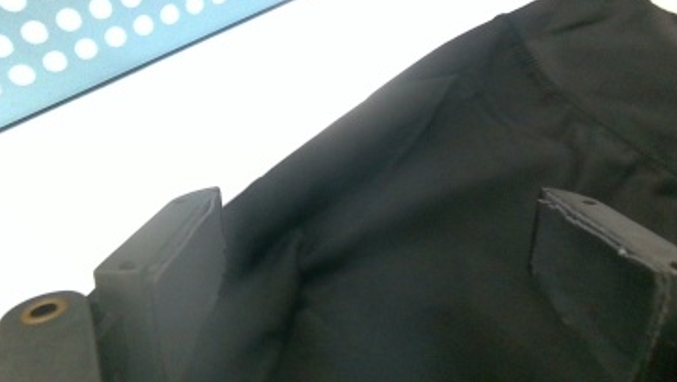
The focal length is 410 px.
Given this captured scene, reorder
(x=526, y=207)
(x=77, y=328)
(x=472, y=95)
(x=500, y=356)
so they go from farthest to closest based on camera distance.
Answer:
(x=472, y=95), (x=526, y=207), (x=500, y=356), (x=77, y=328)

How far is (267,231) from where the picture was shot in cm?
16.0

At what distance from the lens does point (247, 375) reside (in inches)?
5.14

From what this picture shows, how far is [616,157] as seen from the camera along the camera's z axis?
17.4cm

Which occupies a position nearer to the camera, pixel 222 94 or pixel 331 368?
pixel 331 368

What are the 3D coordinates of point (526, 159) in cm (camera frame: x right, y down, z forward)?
(8.3, -1.4, 17.7)

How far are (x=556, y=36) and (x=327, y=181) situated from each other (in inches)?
6.41

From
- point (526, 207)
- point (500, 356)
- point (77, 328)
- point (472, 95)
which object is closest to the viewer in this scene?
point (77, 328)

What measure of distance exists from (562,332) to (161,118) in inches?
7.65

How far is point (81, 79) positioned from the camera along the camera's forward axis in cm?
20.5

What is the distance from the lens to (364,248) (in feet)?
0.509

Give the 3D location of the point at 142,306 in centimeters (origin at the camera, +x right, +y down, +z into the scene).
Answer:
(-3.1, 1.8, 6.5)

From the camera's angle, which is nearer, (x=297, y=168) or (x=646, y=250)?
(x=646, y=250)

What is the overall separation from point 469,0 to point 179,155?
19.9 centimetres

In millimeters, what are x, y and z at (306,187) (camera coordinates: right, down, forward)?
(-13, -2, 172)

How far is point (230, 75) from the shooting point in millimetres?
219

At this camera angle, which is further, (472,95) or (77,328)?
(472,95)

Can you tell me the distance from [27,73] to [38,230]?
78 mm

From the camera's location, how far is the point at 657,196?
6.37 inches

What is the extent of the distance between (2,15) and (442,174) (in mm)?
196

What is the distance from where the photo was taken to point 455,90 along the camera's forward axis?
0.205 meters

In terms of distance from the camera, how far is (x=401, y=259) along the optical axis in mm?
152
